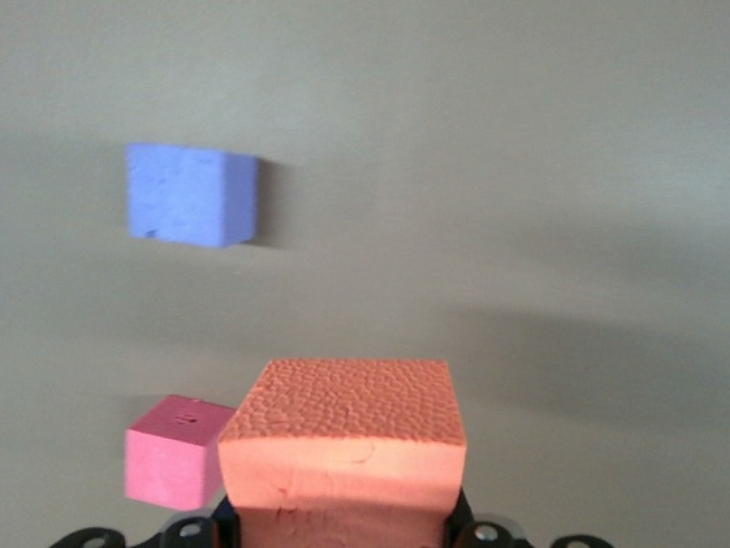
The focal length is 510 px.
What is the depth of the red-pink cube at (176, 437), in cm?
38.1
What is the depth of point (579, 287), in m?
0.354
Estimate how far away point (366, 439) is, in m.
0.117
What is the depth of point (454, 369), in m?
0.380
